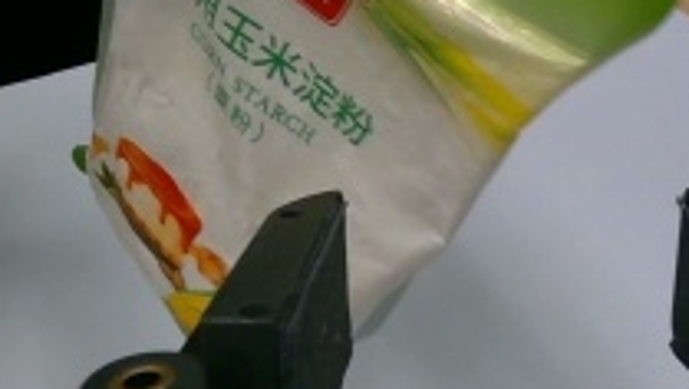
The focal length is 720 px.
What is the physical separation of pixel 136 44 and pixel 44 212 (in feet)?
0.813

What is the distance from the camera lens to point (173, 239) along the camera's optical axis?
219 mm

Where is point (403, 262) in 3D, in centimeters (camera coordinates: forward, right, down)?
(16.6, 1.4, 1.6)

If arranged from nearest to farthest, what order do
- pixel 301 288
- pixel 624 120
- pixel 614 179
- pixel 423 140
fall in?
pixel 301 288 < pixel 423 140 < pixel 614 179 < pixel 624 120

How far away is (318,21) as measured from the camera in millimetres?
164

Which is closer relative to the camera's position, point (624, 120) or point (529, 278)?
point (529, 278)

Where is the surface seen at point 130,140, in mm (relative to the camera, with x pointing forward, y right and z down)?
(216, -60, -16)

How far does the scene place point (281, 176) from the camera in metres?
0.183

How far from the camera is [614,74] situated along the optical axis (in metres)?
0.468

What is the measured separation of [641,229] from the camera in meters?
0.369

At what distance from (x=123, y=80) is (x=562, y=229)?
24.8cm

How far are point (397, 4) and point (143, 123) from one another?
0.095 meters

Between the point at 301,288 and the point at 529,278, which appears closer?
the point at 301,288

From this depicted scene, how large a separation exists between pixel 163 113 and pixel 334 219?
0.406 feet

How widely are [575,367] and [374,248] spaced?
0.188 metres

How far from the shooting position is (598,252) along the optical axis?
36.1 cm

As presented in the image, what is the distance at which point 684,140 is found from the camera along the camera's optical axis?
41.6 cm

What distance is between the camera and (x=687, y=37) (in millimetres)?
494

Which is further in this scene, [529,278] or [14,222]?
[14,222]

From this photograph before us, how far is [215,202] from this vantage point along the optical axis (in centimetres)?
20.2

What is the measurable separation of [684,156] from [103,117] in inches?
12.99

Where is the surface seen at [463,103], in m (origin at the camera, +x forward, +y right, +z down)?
(0.147, 0.025, -0.019)

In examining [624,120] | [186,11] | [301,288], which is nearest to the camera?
[301,288]
